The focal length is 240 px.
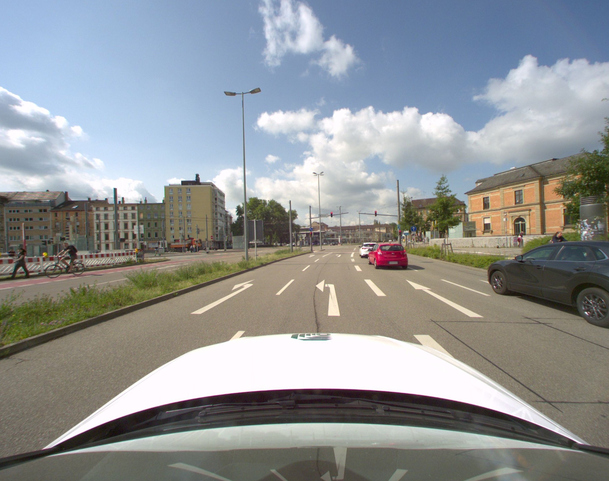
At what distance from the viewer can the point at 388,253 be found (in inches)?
512

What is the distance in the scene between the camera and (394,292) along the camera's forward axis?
7210mm

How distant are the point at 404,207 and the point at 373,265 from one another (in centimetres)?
1711

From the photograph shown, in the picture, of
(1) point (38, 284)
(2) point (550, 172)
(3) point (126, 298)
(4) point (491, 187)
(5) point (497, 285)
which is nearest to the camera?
(3) point (126, 298)

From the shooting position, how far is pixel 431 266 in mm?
13889

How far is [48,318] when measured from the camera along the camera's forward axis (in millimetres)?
4572

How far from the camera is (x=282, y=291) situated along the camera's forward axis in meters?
7.43

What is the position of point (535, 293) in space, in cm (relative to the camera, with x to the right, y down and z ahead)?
(546, 125, 565)

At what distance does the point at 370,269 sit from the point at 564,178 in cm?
799

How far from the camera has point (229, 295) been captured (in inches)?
276

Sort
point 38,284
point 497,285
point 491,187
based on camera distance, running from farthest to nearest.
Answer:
point 491,187, point 38,284, point 497,285

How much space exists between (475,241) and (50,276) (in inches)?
1642

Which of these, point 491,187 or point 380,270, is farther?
point 491,187

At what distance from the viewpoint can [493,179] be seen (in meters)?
48.8

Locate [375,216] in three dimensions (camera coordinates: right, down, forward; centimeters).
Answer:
(1118, -374, 3773)

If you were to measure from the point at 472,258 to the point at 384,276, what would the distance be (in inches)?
275

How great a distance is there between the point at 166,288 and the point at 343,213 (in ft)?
108

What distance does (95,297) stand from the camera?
5.80 m

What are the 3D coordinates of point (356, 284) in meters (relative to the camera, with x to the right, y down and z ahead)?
(1.85, 1.54, 8.59)

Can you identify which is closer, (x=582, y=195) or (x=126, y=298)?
(x=126, y=298)

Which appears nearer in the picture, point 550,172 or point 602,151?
point 602,151

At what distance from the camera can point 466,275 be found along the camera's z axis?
10.3m

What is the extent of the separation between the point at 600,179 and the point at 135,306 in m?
12.9
